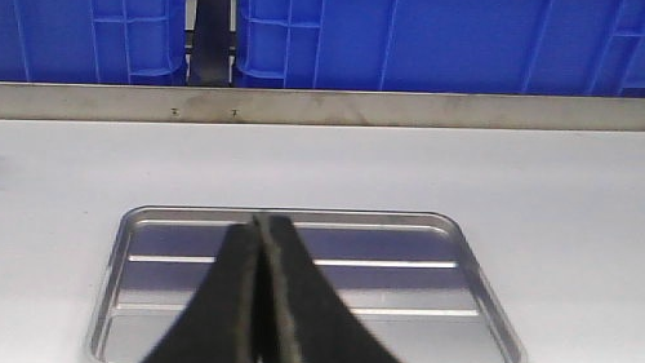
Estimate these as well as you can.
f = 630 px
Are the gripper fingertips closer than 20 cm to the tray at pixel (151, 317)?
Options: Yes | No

No

